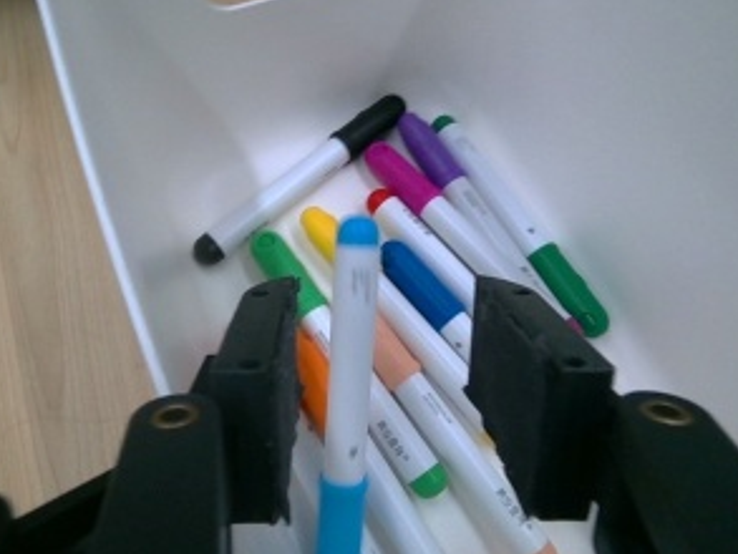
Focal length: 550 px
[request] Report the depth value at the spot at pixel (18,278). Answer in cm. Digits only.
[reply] 24.9
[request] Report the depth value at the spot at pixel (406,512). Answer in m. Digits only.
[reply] 0.212
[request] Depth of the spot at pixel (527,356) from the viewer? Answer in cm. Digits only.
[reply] 8.0
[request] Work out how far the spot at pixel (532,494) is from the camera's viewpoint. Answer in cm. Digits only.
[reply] 7.9
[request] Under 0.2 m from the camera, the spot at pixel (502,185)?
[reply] no
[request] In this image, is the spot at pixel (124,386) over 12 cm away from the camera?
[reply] yes
